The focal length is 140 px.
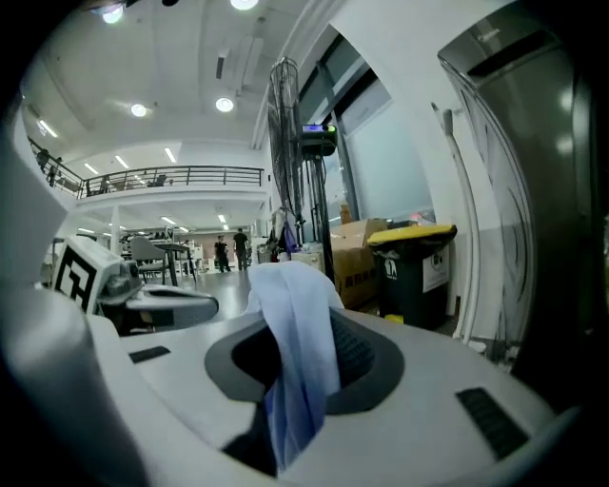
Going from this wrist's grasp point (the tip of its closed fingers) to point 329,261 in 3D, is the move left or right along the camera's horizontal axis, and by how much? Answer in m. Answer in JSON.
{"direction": "right", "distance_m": 0.105}

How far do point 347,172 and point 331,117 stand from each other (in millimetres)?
1151

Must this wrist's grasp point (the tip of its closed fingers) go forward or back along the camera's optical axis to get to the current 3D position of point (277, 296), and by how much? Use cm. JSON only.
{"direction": "back", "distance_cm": 1.9}

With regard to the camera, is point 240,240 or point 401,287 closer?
point 401,287

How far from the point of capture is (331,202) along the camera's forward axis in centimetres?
222.4

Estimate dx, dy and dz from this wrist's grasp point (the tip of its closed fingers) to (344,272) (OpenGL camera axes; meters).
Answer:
(0.251, -0.167, -0.784)

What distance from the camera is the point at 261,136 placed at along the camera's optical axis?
194.04 inches

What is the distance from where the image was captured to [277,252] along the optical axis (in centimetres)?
332.4

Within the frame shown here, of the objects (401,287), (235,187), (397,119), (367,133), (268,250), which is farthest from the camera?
(235,187)

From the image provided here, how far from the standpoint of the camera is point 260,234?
5182 mm

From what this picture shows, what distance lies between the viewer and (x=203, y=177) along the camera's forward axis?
172.54 inches

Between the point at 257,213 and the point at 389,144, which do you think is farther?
the point at 257,213

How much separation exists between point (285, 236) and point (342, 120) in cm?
246.3

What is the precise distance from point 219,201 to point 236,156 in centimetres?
201.2

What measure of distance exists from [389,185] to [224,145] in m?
6.38

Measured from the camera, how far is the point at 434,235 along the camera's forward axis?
535 millimetres

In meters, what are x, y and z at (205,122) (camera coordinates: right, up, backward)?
(-3.613, 4.122, -3.624)

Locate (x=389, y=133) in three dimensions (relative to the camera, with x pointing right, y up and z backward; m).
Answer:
(0.888, 1.122, -1.216)

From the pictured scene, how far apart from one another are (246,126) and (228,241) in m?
4.71

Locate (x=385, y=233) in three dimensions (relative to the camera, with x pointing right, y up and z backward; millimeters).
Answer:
(410, 24, -693)

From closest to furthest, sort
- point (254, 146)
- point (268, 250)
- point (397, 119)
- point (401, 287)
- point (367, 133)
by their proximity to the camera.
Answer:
1. point (401, 287)
2. point (397, 119)
3. point (367, 133)
4. point (268, 250)
5. point (254, 146)

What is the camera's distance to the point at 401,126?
1075 millimetres

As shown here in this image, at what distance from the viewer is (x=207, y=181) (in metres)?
4.43

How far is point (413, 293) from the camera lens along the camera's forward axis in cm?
56.6

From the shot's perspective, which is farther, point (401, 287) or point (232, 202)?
point (232, 202)

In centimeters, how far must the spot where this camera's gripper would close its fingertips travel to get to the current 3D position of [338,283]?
81.1

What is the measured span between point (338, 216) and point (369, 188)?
64.1cm
